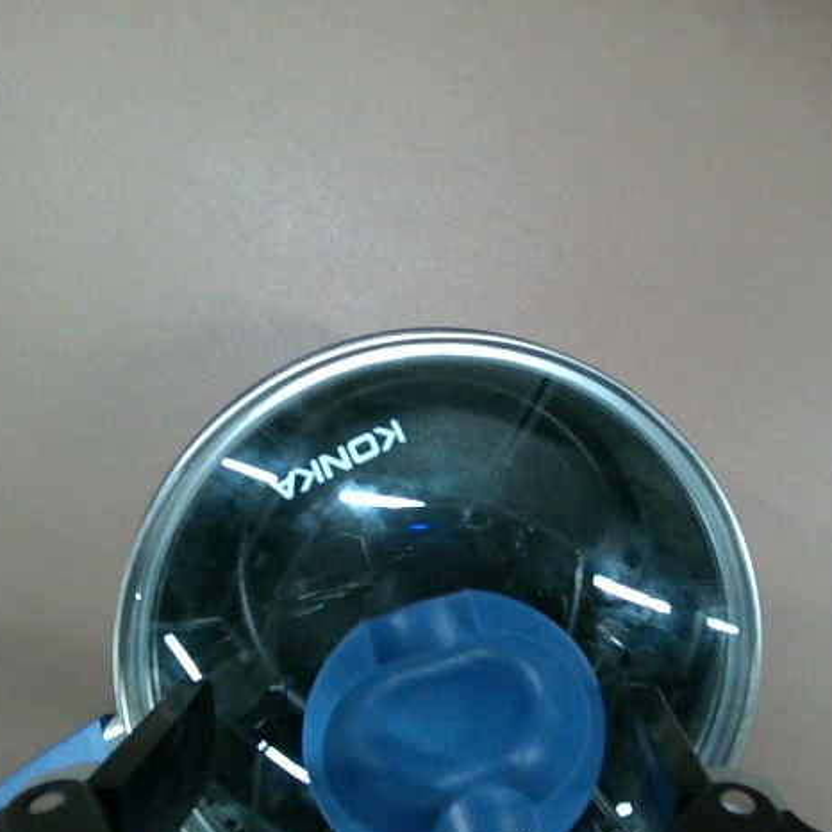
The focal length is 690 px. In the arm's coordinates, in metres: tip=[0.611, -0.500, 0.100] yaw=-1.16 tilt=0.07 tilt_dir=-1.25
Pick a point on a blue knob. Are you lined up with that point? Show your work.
Blue knob: at (457, 722)
Spot straight below the gripper: (421, 697)
Error right in the picture ~ 0.007 m
Error up in the picture ~ 0.009 m, ignoring height (the point only appears below the landing spot because of the viewpoint)
Picture right, in the arm's axes = (cos(yaw), sin(yaw)) = (cos(-1.16), sin(-1.16)) = (0.399, -0.917)
Picture up, in the arm's axes = (-sin(yaw), cos(yaw)) = (0.917, 0.399)
Move = error right * picture right + error up * picture up = 0.007 * (0.399, -0.917) + 0.009 * (0.917, 0.399) = (0.011, -0.003) m
New position = tip + move = (0.611, -0.500) + (0.011, -0.003) = (0.622, -0.503) m
Length of the move = sqrt(0.011**2 + (-0.003)**2) = 0.011 m
Lined up (within 0.02 m)? 0.011 < 0.02, so yes
